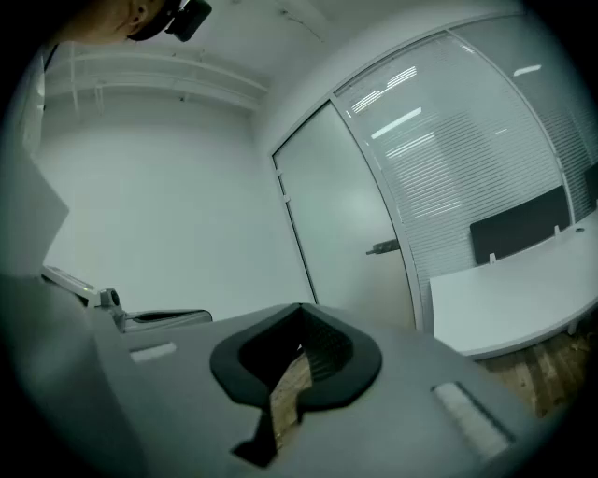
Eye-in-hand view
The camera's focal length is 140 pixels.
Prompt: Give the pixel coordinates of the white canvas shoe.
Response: Not found

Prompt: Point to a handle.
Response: column 381, row 247

